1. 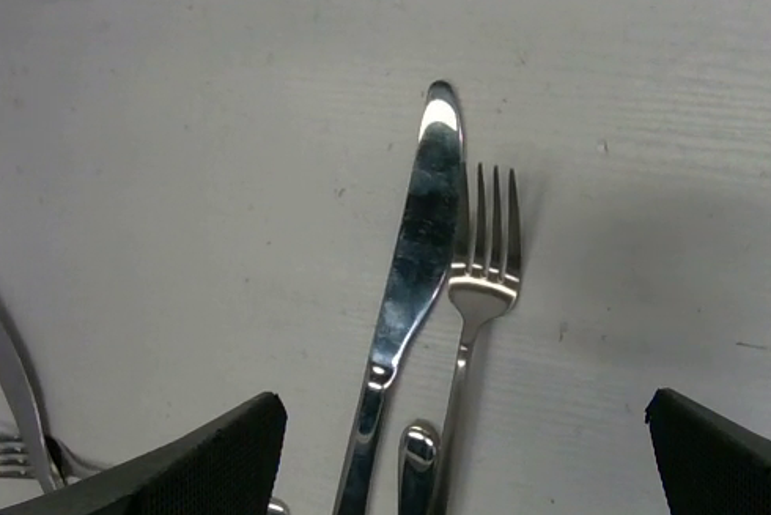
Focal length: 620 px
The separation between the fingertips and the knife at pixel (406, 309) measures 10 cm.
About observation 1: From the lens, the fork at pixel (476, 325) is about 23 cm away.
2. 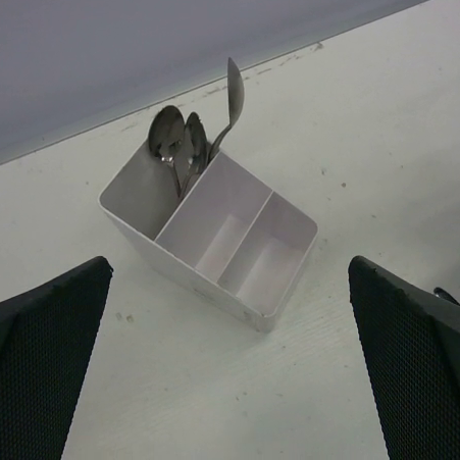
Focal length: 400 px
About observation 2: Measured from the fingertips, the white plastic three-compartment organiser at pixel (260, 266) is 25 cm away.
